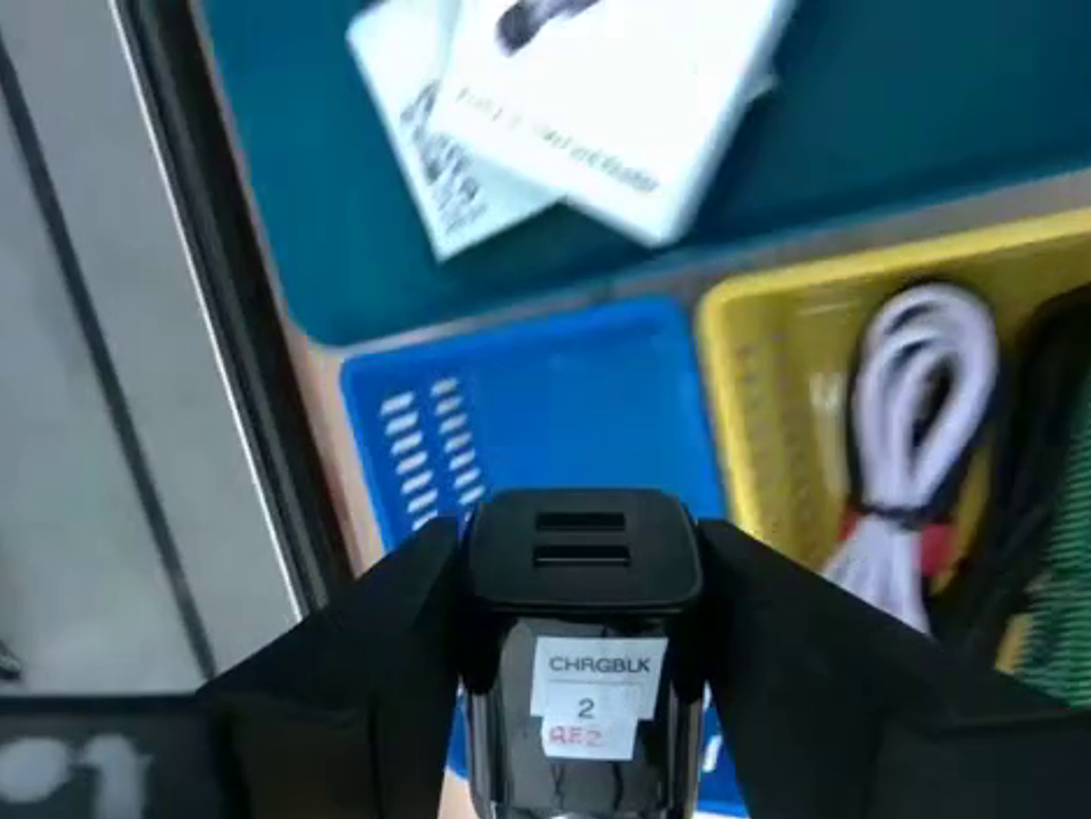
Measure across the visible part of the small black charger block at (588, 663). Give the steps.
True span ≈ 2.7 cm
Opposite edges: (464, 663), (699, 663)
Apparent span = 699 - 464 = 235 px
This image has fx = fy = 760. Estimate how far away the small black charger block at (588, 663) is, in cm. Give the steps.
Distance from the camera = focal length * true span / apparent span = 760 * 2.7 / 235 = 8.7 cm
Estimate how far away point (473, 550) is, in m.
0.10
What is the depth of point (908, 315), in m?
0.18
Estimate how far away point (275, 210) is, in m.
0.23
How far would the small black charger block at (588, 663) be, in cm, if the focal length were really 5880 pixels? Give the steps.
Distance from the camera = focal length * true span / apparent span = 5880 * 2.7 / 235 = 67.6 cm
